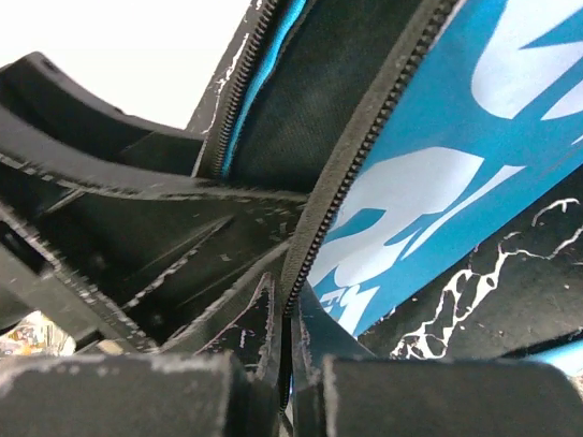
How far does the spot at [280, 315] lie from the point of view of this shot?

Somewhere near 105 millimeters.

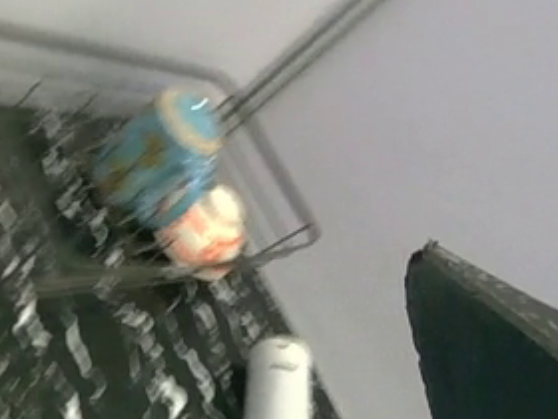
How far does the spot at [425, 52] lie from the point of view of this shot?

Somewhere near 962 millimeters.

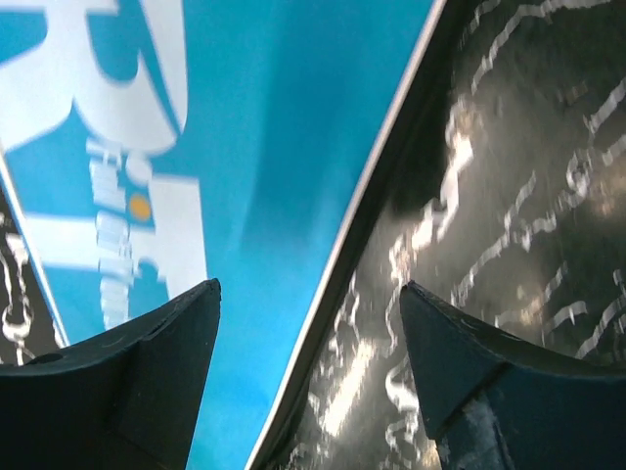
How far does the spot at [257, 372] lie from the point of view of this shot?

Somewhere near 207 millimeters.

